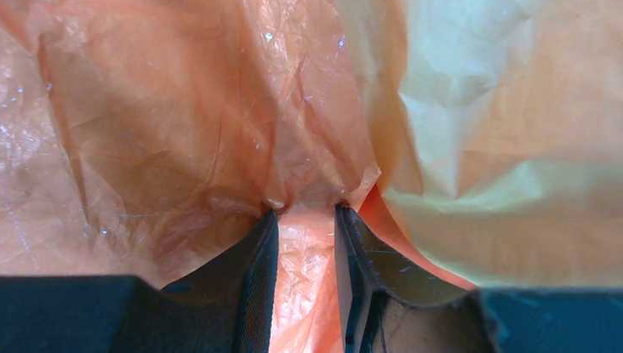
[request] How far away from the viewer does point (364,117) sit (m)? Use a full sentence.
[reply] The depth of point (364,117) is 0.129 m.
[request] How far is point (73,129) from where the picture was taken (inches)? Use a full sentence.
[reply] The camera sees point (73,129) at a depth of 3.8 in.
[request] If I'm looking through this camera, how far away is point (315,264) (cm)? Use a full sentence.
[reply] The z-distance from the camera to point (315,264) is 15.2 cm.
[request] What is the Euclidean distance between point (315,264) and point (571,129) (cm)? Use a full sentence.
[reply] The Euclidean distance from point (315,264) to point (571,129) measures 11.3 cm.
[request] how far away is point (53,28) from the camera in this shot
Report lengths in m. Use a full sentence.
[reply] Along the camera's viewing axis, point (53,28) is 0.085 m out.
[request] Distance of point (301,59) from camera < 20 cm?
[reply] Yes.
